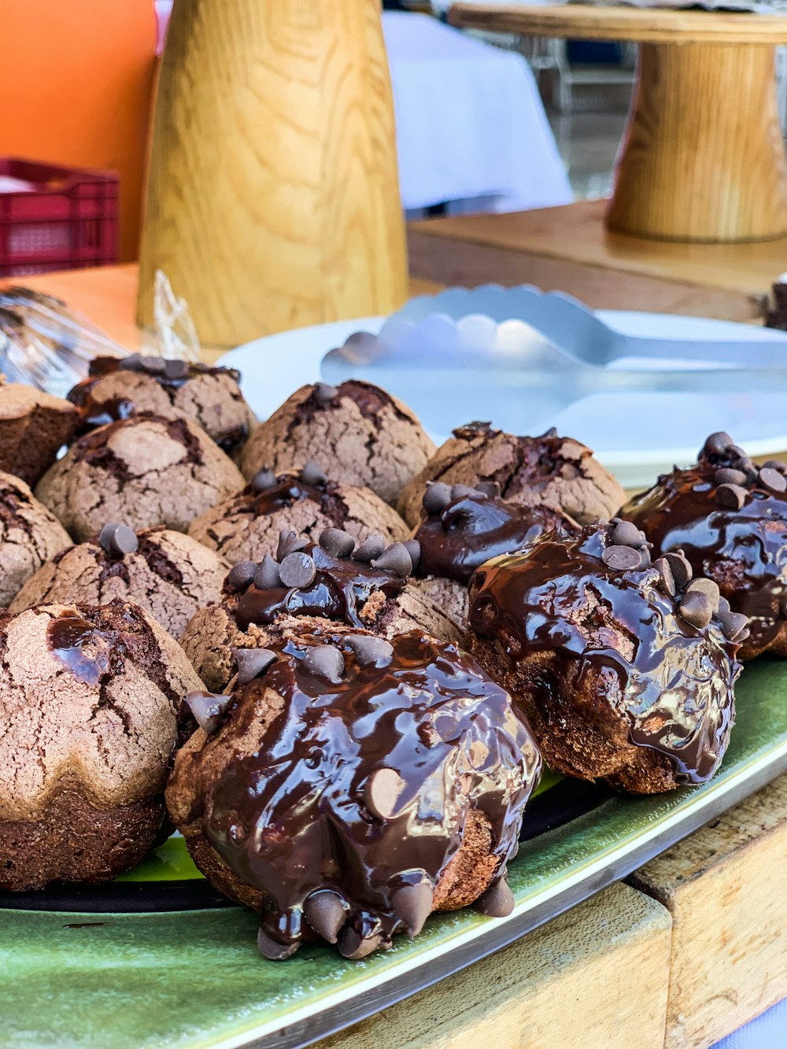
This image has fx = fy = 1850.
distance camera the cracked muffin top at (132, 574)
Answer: The z-distance from the camera to the cracked muffin top at (132, 574) is 56.8 cm.
